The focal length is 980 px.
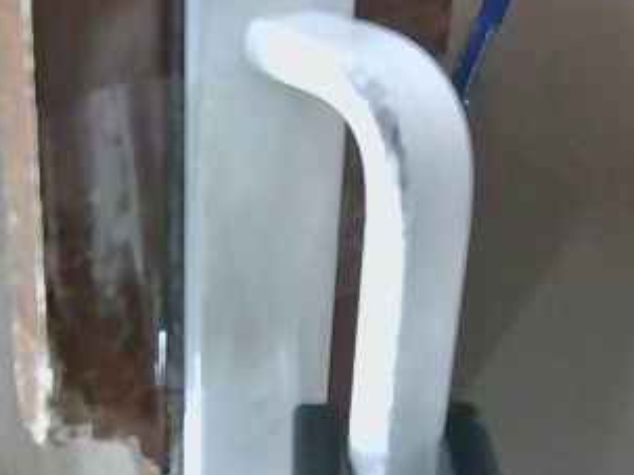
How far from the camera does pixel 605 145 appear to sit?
0.28 meters

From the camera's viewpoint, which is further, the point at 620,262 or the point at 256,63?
the point at 620,262

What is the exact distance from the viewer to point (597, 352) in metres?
0.30

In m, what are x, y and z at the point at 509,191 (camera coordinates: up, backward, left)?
(0.015, -0.308, -0.061)

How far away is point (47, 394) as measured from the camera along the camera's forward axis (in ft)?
0.46

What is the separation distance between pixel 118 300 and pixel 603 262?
18.3 centimetres

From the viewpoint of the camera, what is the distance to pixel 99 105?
13.0 centimetres

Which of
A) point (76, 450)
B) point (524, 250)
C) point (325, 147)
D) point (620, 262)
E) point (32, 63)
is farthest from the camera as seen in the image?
point (76, 450)

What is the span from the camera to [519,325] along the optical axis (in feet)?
1.04

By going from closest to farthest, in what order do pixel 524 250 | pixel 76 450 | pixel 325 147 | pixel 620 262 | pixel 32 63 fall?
1. pixel 32 63
2. pixel 325 147
3. pixel 620 262
4. pixel 524 250
5. pixel 76 450

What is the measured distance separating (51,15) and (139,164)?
24mm

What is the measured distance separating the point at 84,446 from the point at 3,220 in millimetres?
81

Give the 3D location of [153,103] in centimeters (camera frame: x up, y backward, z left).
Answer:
(1.8, -13.4, 2.2)

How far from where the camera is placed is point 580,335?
30.0 centimetres

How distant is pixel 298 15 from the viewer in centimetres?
13.3

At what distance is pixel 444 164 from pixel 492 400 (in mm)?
226

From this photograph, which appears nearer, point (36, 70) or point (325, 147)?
point (36, 70)

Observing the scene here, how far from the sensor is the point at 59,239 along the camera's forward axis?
0.13 meters

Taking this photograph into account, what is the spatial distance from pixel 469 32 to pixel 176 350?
188 mm

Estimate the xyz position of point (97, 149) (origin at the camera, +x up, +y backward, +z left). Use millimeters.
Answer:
(12, -132, 30)

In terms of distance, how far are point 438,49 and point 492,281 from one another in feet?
0.56

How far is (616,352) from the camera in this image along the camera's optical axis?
0.955 feet
